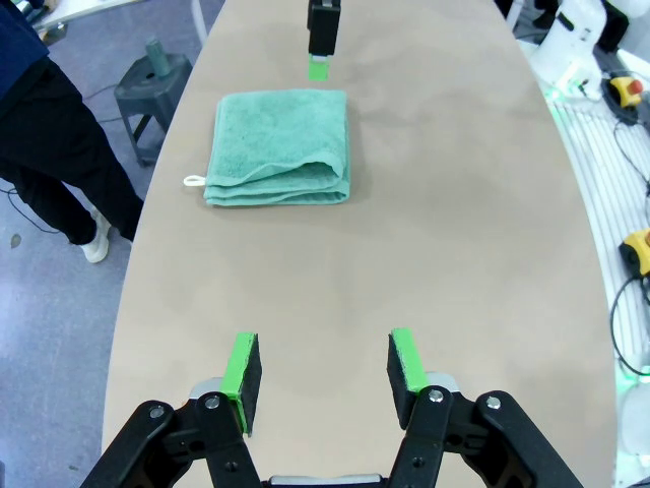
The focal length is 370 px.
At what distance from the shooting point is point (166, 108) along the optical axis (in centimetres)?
119.1

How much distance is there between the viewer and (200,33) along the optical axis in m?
1.111

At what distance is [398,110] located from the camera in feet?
1.616

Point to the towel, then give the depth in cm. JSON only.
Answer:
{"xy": [279, 144], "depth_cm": 44.4}

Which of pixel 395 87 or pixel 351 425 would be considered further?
pixel 395 87

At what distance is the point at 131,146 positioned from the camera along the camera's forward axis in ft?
5.209

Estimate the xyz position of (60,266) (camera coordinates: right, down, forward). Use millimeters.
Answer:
(-1158, 72, 1331)

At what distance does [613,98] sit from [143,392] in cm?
121.3

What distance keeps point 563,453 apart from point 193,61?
2.238 metres

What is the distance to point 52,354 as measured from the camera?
117.8cm

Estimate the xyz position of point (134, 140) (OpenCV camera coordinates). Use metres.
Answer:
(-0.810, -0.469, 1.389)

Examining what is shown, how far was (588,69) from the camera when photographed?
655 millimetres

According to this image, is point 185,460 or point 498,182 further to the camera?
point 498,182

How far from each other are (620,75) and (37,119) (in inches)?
62.80

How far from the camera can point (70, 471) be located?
0.994 metres

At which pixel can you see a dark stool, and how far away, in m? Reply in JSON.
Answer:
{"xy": [152, 85], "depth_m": 1.159}

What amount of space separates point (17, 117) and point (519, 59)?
3.595 feet

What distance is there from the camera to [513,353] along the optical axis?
0.357 meters

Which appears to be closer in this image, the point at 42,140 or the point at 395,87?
the point at 395,87
